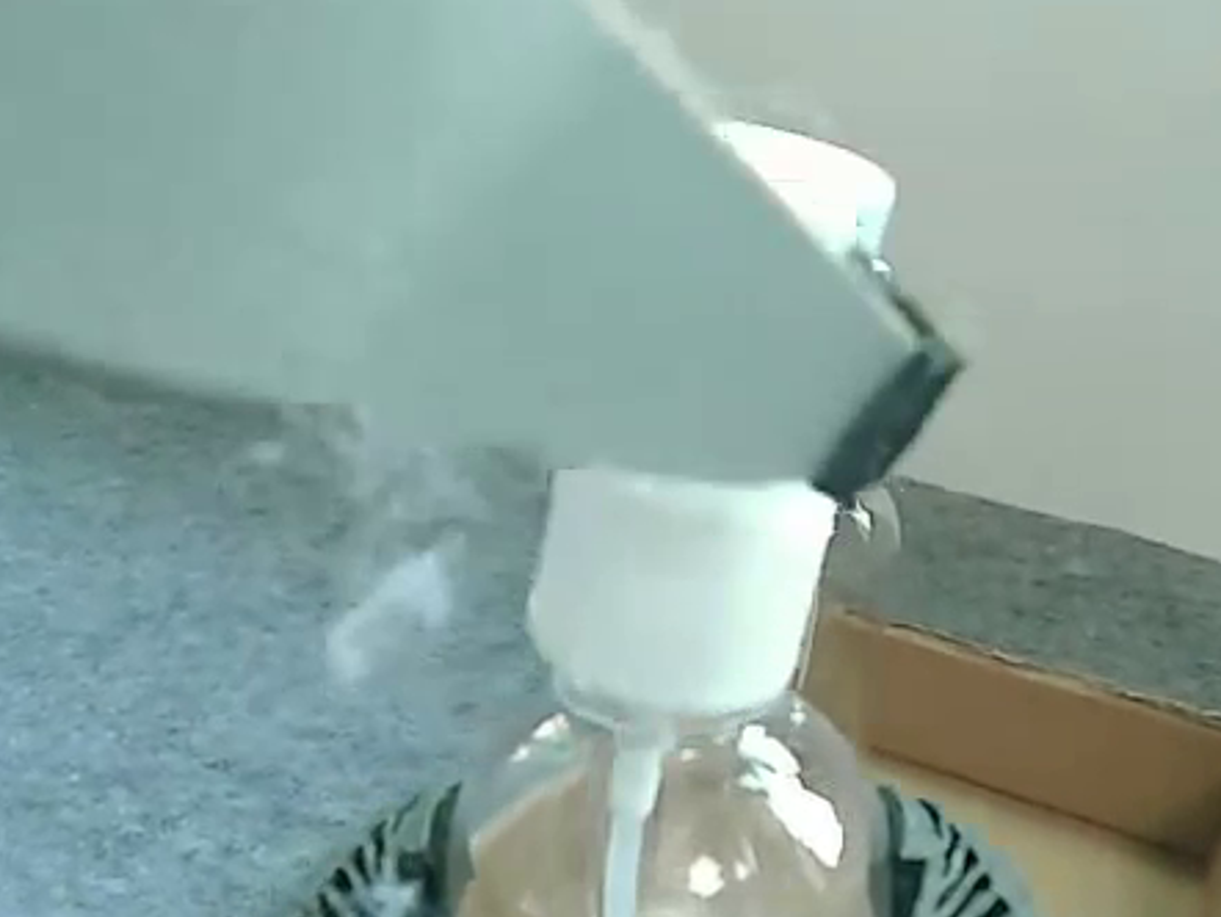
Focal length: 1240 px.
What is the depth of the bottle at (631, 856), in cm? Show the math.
Real size ≈ 3.7 cm
Opposite edges: (451, 856), (885, 856)
Apparent size = 885 − 451 = 434 px
Depth = focal length × real size / apparent size = 1240 × 3.7 / 434 = 10.6 cm
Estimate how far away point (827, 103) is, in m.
0.440
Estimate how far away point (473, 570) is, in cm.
41.3
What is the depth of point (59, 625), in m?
0.375
